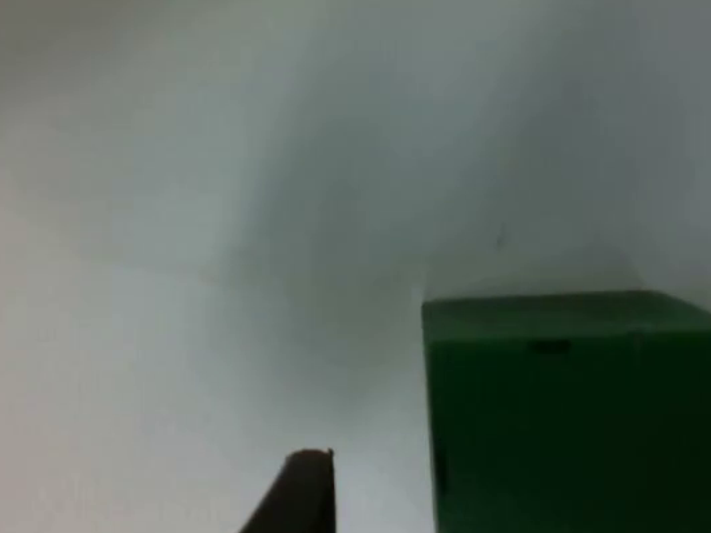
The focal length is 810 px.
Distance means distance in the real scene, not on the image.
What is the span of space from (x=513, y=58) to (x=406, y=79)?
0.074 feet

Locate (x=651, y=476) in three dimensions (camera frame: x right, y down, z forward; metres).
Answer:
(0.045, 0.032, 0.124)

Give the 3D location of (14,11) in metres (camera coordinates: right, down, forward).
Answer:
(-0.072, -0.054, 0.175)

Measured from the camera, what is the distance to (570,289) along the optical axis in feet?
0.570

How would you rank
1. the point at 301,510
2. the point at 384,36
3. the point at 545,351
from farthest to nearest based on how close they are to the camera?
the point at 384,36 > the point at 545,351 > the point at 301,510

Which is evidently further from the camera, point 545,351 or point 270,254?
point 270,254

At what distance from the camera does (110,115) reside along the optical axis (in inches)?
6.91

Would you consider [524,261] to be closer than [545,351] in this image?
No

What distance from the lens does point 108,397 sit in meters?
0.180

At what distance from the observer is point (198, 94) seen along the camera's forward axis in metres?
0.174

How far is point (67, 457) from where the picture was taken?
0.181m

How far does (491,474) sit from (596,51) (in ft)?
0.307

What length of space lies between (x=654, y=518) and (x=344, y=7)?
115 mm

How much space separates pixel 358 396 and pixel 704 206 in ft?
0.274

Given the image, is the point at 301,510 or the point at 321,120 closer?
the point at 301,510

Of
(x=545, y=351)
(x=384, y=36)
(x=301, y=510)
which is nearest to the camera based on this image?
(x=301, y=510)

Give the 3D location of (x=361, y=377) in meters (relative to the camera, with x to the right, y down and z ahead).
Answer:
(0.001, 0.024, 0.177)

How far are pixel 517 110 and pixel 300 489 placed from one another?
101 millimetres

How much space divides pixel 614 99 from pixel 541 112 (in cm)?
1.5

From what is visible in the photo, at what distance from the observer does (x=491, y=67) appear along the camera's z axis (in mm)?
171

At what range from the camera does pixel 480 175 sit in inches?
6.81

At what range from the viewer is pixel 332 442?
178mm

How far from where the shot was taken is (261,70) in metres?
0.173
